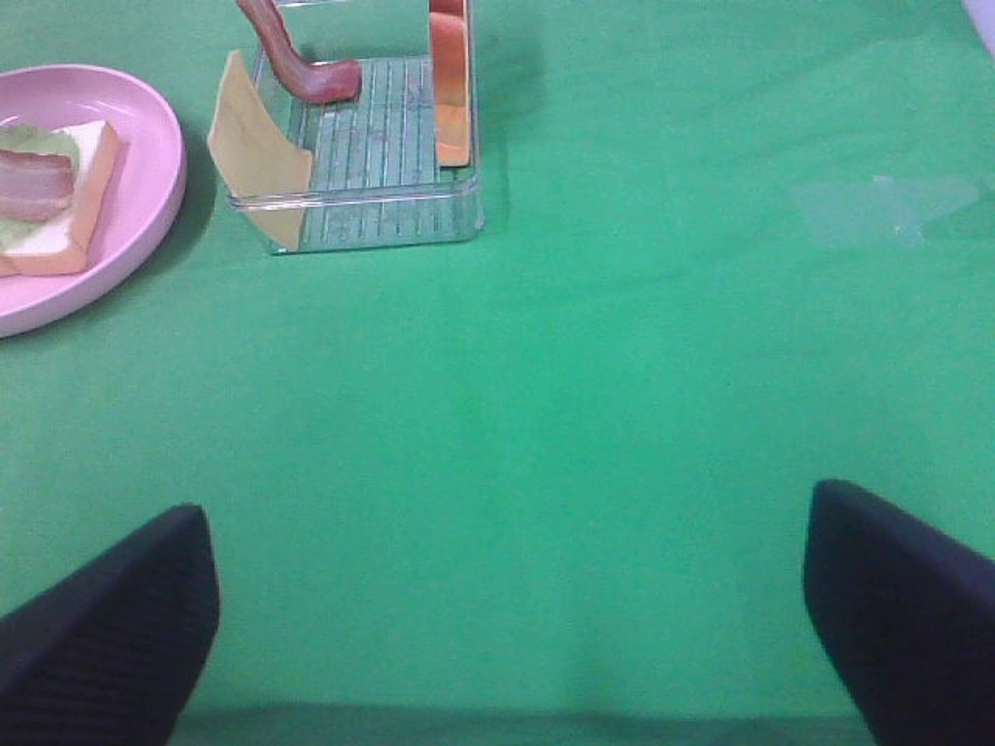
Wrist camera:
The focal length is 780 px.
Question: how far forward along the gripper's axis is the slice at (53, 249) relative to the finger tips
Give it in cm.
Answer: 31.4 centimetres

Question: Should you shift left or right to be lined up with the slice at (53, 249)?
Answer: left

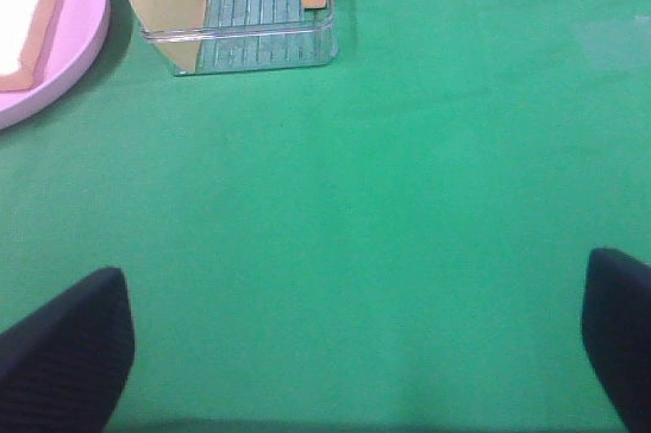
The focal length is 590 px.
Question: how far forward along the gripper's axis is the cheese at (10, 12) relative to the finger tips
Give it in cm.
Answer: 35.9 centimetres

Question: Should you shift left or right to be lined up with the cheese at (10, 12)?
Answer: left

